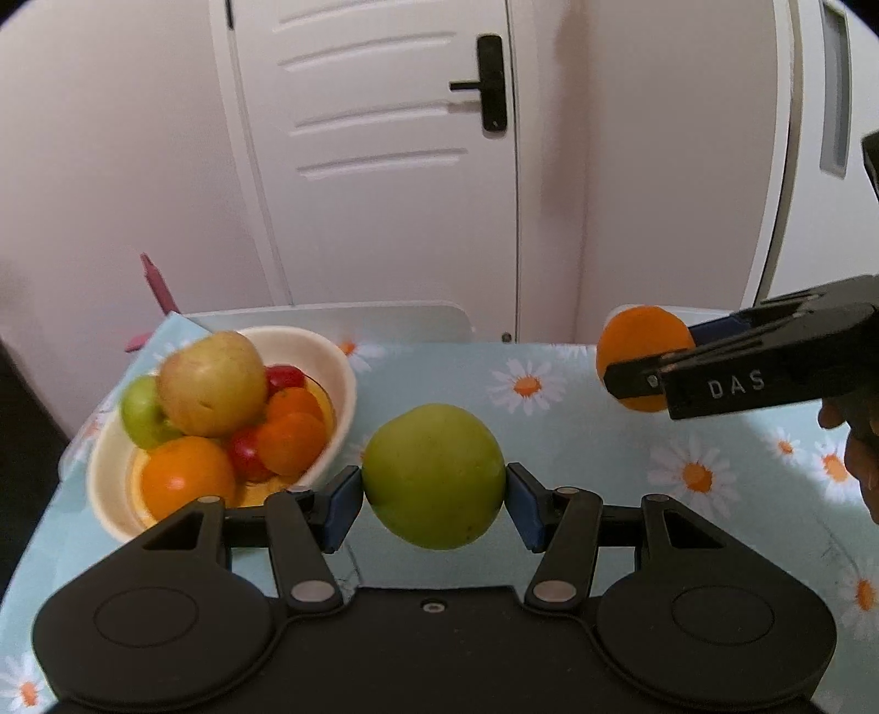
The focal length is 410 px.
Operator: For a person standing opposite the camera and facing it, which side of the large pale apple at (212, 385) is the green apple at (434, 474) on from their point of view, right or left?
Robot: left
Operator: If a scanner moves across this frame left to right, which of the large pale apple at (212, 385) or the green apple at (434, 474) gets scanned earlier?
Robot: the large pale apple
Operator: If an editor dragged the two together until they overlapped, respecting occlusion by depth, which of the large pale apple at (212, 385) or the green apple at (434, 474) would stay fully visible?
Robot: the green apple
